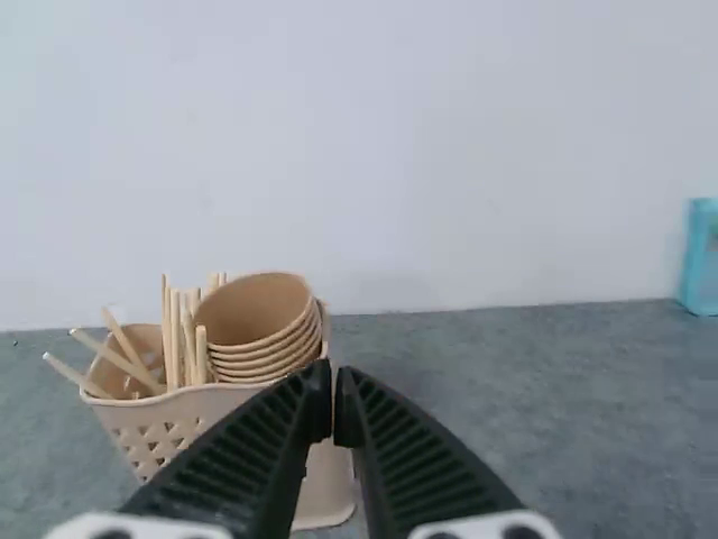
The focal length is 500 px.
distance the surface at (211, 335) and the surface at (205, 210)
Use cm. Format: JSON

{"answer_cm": 27.3}

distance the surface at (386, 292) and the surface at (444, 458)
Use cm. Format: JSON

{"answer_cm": 53.2}

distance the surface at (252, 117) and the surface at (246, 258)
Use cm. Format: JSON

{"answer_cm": 17.1}

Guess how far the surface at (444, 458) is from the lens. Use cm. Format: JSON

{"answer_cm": 9.0}

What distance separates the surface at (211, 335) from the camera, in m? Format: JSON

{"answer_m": 0.331}

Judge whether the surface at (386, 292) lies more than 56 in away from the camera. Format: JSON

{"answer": false}

